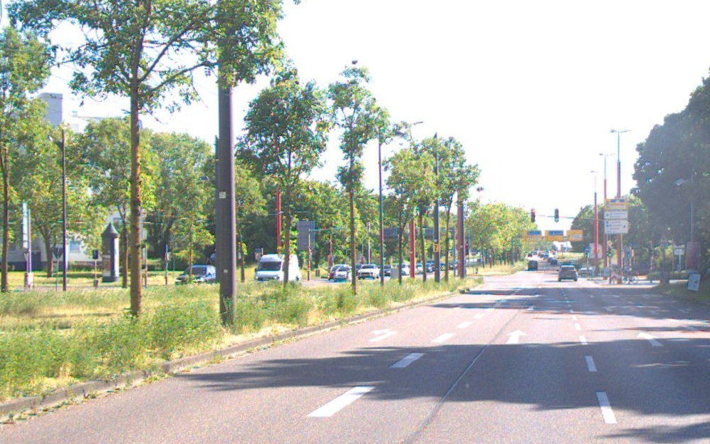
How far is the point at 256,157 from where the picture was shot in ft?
94.5

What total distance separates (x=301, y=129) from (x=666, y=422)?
18547mm

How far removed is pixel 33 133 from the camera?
38130mm

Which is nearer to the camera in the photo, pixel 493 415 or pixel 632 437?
pixel 632 437

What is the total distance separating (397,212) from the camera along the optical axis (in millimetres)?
48847

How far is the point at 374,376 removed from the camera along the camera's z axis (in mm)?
15569

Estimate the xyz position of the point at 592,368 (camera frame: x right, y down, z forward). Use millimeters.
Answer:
(3520, 2069, 16774)

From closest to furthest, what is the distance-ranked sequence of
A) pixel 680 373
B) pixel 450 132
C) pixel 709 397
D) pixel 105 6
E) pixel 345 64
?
pixel 709 397 → pixel 680 373 → pixel 105 6 → pixel 345 64 → pixel 450 132

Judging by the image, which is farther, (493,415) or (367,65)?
(367,65)

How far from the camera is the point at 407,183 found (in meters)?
48.2

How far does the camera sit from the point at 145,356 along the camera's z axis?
15.8 m

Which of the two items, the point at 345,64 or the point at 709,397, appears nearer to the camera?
the point at 709,397

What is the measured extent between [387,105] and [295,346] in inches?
655

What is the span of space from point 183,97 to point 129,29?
6.27ft

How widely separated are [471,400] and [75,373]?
4.69 meters

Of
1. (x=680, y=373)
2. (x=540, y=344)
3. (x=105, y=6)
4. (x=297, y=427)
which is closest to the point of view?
(x=297, y=427)

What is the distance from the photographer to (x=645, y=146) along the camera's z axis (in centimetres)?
7792

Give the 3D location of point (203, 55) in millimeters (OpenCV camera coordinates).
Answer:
(-2423, -2569, 19125)

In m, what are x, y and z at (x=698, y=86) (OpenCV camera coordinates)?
(17.10, -6.46, 56.00)

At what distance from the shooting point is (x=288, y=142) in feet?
96.9

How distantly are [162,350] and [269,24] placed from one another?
4.90 meters

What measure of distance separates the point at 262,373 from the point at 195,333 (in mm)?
1768

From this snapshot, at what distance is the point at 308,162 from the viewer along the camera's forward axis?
93.3 ft
